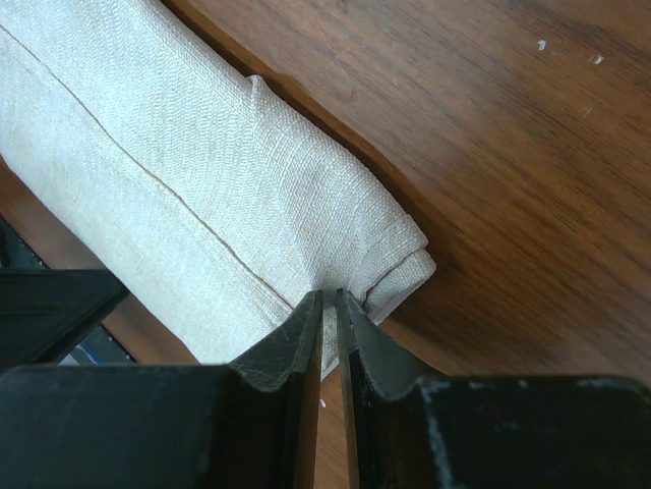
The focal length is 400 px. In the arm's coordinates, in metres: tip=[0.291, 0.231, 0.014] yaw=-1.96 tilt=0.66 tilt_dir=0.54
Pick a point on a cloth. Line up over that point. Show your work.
Cloth: pixel (225, 209)
Going straight down, the gripper lands at: (329, 299)
Error right in the image ≈ -0.048 m
Error up in the image ≈ 0.026 m
Image right, in the arm's axes = (cos(yaw), sin(yaw)) = (cos(-1.96), sin(-1.96)) = (-0.379, -0.925)
Image up, in the arm's axes = (-sin(yaw), cos(yaw)) = (0.925, -0.379)
Move = error right × image right + error up × image up = -0.048 × (-0.379, -0.925) + 0.026 × (0.925, -0.379) = (0.042, 0.035) m
New position = tip + move = (0.291, 0.231) + (0.042, 0.035) = (0.333, 0.266) m
Length of the move = √(0.042² + 0.035²) = 0.055 m
Lined up before the move (within 0.02 m)? 0.055 ≥ 0.02, so no
